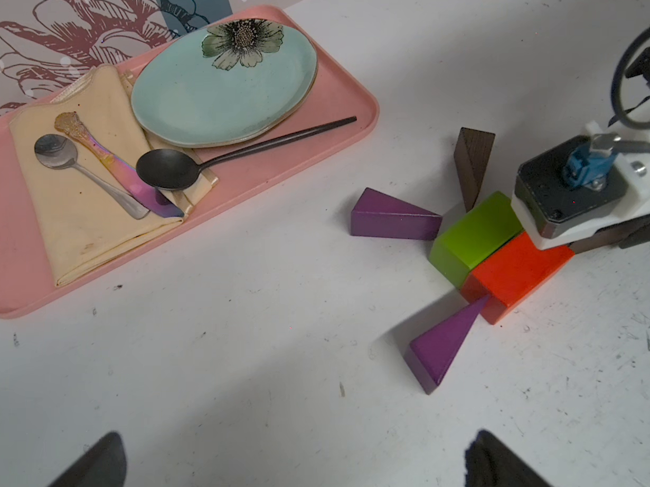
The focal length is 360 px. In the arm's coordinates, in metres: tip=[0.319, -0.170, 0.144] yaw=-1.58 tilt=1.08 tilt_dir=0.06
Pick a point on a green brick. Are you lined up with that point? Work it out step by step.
Green brick: at (488, 226)
Spot straight below the gripper: (324, 478)
Offset right in the picture: about 0.119 m
Offset up in the picture: about 0.132 m
Picture right, in the arm's axes = (cos(yaw), sin(yaw)) = (cos(-1.58), sin(-1.58)) = (-0.009, -1.000)
Picture up, in the arm's axes = (-sin(yaw), cos(yaw)) = (1.000, -0.009)
Move = offset right * picture right + offset up * picture up = 0.119 * (-0.009, -1.000) + 0.132 * (1.000, -0.009) = (0.131, -0.120) m
New position = tip + move = (0.319, -0.170) + (0.131, -0.120) = (0.450, -0.290) m
Distance to move = sqrt(0.131^2 + (-0.120)^2) = 0.178 m
Lined up (within 0.02 m)? 0.178 >= 0.02, so no
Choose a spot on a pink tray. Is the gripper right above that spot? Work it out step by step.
Pink tray: at (16, 287)
Spot straight below the gripper: (324, 478)
Offset right in the picture: about -0.252 m
Offset up in the picture: about 0.130 m
Picture right, in the arm's axes = (cos(yaw), sin(yaw)) = (cos(-1.58), sin(-1.58)) = (-0.009, -1.000)
Picture up, in the arm's axes = (-sin(yaw), cos(yaw)) = (1.000, -0.009)
Move = offset right * picture right + offset up * picture up = -0.252 * (-0.009, -1.000) + 0.130 * (1.000, -0.009) = (0.132, 0.251) m
New position = tip + move = (0.319, -0.170) + (0.132, 0.251) = (0.451, 0.081) m
Distance to move = sqrt(0.132^2 + 0.251^2) = 0.284 m
Lined up (within 0.02 m)? 0.284 >= 0.02, so no
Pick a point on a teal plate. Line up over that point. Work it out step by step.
Teal plate: at (231, 78)
Spot straight below the gripper: (324, 478)
Offset right in the picture: about -0.085 m
Offset up in the picture: about 0.353 m
Picture right, in the arm's axes = (cos(yaw), sin(yaw)) = (cos(-1.58), sin(-1.58)) = (-0.009, -1.000)
Picture up, in the arm's axes = (-sin(yaw), cos(yaw)) = (1.000, -0.009)
Move = offset right * picture right + offset up * picture up = -0.085 * (-0.009, -1.000) + 0.353 * (1.000, -0.009) = (0.354, 0.082) m
New position = tip + move = (0.319, -0.170) + (0.354, 0.082) = (0.673, -0.088) m
Distance to move = sqrt(0.354^2 + 0.082^2) = 0.363 m
Already lined up (within 0.02 m)? 0.363 >= 0.02, so no
